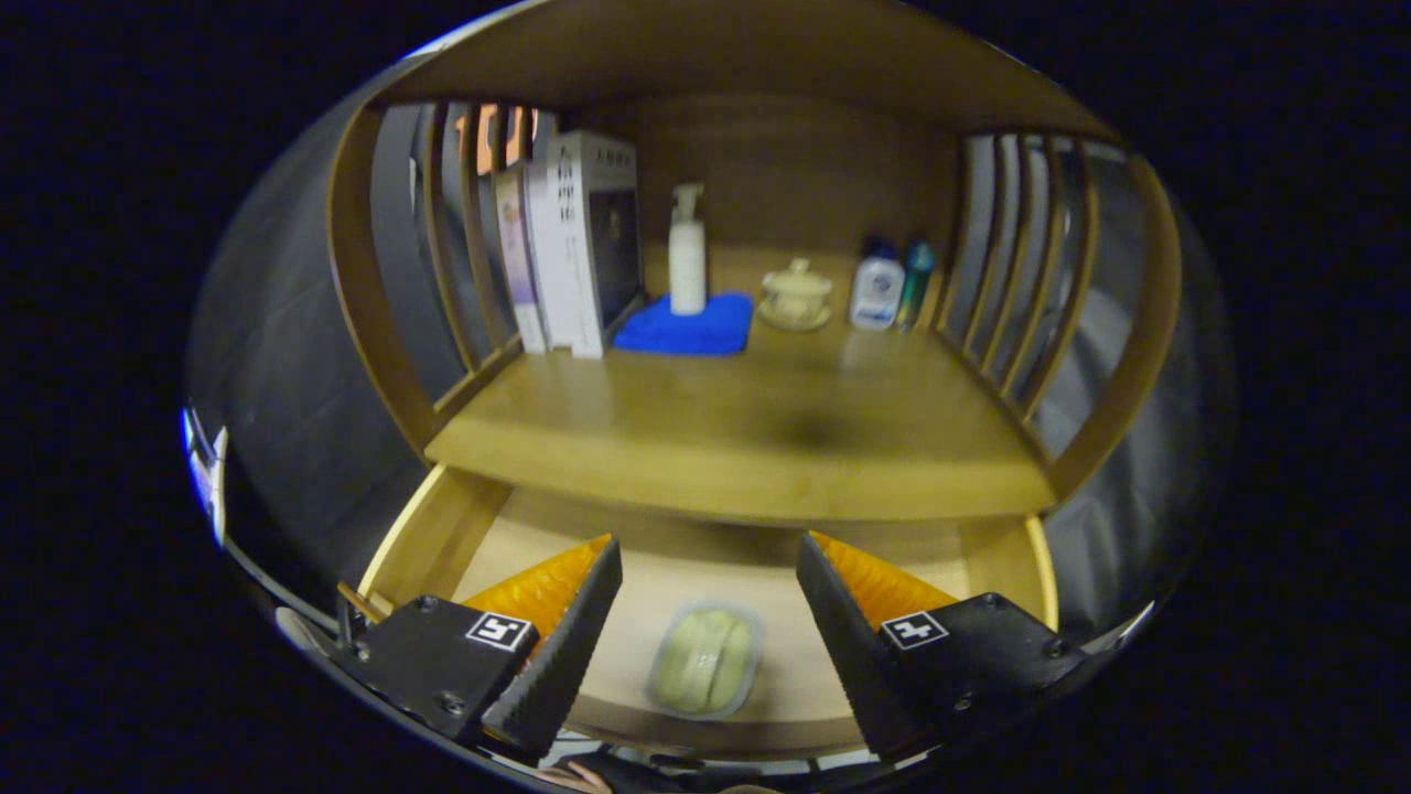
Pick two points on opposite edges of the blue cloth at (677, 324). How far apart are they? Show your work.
Actual span ≈ 12.7 cm
Edge pixels: (624, 324), (749, 324)
Span in the image = 749 - 624 = 125 px
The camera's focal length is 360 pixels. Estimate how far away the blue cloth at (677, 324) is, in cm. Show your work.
Depth = focal length · actual span / span in the image = 360 · 12.7 / 125 = 36.6 cm
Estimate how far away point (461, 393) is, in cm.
27.0
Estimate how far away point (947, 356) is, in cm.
34.4
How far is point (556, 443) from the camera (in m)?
0.233
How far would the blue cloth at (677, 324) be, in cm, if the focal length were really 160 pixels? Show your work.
Depth = focal length · actual span / span in the image = 160 · 12.7 / 125 = 16.3 cm
